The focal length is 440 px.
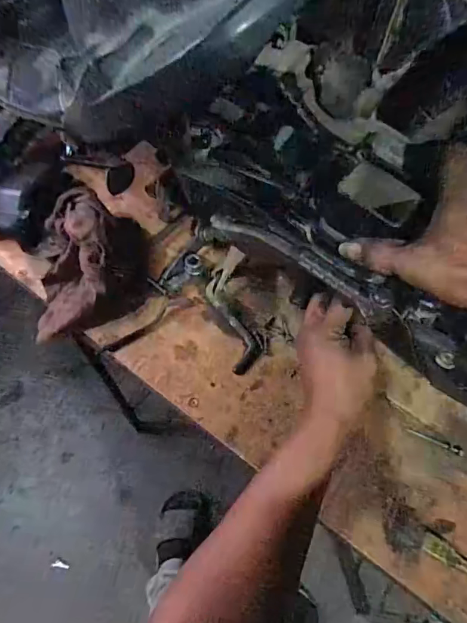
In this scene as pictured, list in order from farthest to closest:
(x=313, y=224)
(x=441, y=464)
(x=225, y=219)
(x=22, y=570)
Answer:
(x=22, y=570), (x=441, y=464), (x=225, y=219), (x=313, y=224)

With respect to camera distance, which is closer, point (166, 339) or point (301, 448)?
point (301, 448)

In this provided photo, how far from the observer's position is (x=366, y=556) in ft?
1.721

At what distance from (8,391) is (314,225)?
128.5 cm

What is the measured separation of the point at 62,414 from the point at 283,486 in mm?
1153

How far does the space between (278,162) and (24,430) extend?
1257mm

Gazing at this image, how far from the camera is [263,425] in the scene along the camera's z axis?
2.004 ft

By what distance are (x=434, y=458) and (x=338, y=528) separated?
15.4 cm

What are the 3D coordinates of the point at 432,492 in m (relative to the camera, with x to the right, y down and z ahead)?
(0.248, 0.225, 0.550)

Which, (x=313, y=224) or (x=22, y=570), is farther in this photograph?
(x=22, y=570)

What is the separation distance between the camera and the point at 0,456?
1302 millimetres

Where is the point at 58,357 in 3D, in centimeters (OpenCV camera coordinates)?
(-54.2, 14.4, 137.2)

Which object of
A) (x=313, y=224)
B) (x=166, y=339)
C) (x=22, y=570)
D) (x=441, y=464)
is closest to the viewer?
(x=313, y=224)

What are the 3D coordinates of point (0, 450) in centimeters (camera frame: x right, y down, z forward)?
(-69.0, 41.2, 131.1)

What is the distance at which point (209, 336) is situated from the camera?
0.685 meters

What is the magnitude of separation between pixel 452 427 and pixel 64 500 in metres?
1.119

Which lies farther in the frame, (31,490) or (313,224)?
(31,490)

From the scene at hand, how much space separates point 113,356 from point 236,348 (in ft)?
0.610

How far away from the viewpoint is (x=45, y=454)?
1.316 metres

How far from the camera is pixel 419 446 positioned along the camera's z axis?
0.581 meters

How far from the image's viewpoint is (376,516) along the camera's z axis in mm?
546

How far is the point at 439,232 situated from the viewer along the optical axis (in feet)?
0.964

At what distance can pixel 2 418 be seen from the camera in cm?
132.9
